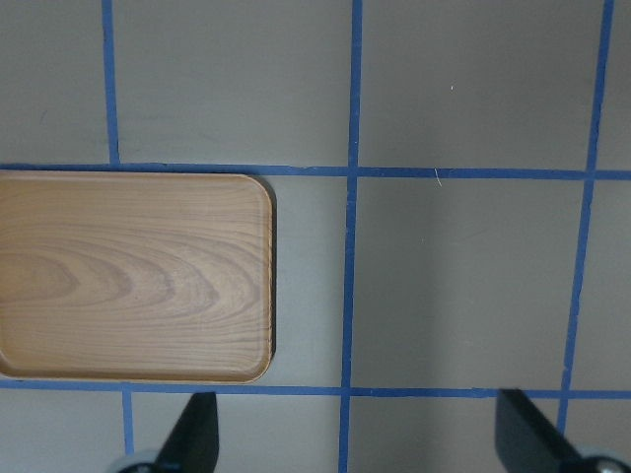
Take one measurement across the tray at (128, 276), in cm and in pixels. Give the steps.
Physical size ≈ 22.6 cm
Opposite edges: (135, 381), (139, 173)
Size in pixels = √((139 - 135)² + (381 - 173)²) = 208 px
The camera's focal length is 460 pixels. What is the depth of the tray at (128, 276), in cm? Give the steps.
Depth = focal length × physical size / size in pixels = 460 × 22.6 / 208 = 50.0 cm
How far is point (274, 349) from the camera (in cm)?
49.3
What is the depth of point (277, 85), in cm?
45.1
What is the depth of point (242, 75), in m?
0.450
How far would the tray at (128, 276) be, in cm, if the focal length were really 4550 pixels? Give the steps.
Depth = focal length × physical size / size in pixels = 4550 × 22.6 / 208 = 494.4 cm
